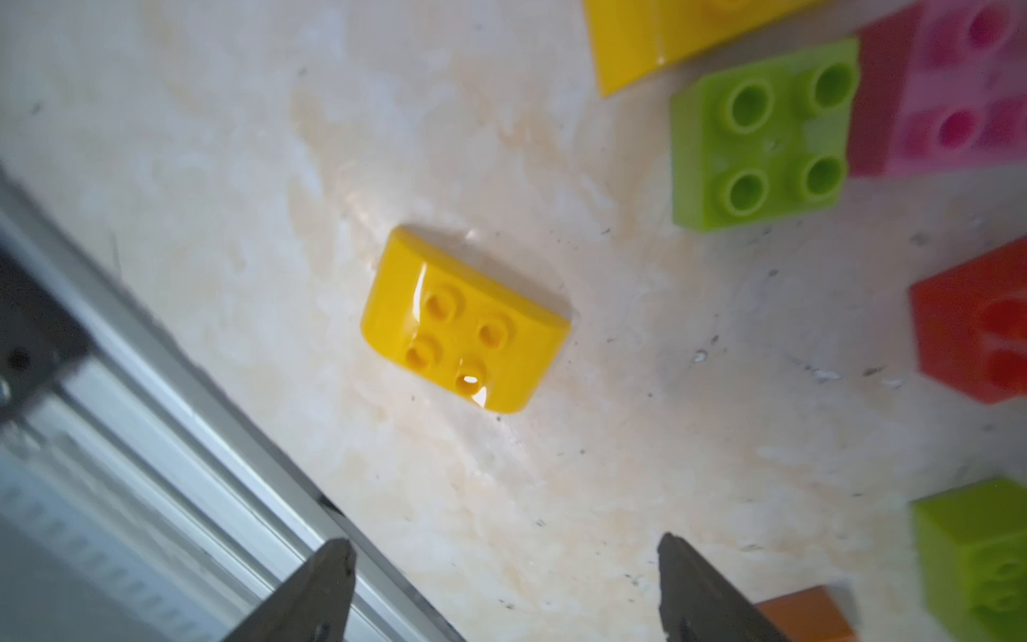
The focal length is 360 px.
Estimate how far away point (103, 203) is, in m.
0.117
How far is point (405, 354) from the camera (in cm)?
10.7
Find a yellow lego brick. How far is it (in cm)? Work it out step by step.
Position in the image: (454, 326)
Opposite edges: (375, 281), (542, 376)
Size in pixels = √((542 − 375)² + (376 − 281)²) = 192 px
Real size ≈ 5.8 cm
Depth = focal length × real size / size in pixels = 360 × 5.8 / 192 = 10.9 cm
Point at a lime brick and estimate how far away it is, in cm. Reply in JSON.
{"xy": [761, 119], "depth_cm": 7.8}
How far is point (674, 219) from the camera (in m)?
0.104
